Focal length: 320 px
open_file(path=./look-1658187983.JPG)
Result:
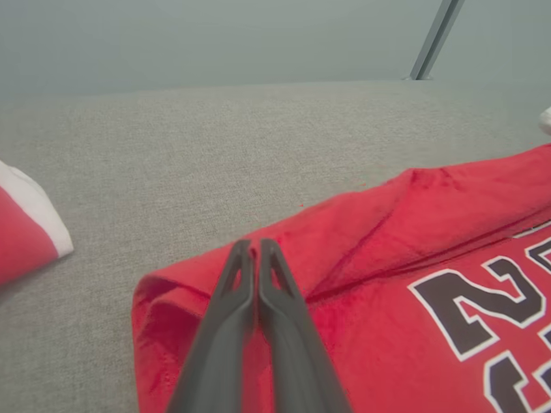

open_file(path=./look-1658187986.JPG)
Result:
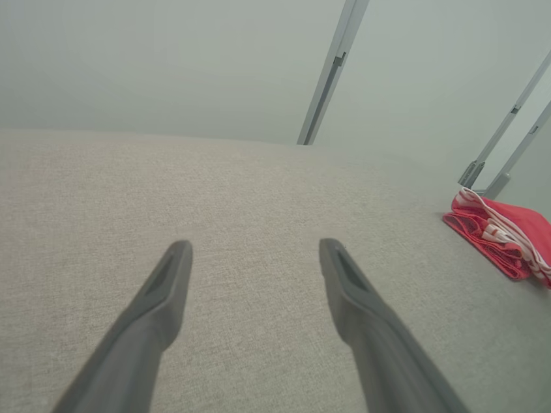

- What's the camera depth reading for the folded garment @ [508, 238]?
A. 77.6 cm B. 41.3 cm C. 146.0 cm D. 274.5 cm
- B
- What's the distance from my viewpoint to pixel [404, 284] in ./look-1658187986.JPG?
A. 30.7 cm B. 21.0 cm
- A
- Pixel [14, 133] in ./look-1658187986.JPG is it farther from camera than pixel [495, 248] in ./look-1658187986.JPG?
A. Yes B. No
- B
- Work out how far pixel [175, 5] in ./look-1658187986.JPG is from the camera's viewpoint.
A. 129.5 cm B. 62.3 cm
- B
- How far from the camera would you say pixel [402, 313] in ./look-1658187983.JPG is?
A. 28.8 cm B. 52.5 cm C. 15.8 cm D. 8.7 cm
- C
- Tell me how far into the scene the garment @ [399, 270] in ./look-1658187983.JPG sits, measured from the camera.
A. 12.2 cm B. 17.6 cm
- B
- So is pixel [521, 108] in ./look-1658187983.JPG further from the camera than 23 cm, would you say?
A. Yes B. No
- A
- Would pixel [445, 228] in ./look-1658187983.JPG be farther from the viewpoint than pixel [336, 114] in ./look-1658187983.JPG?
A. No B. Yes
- A
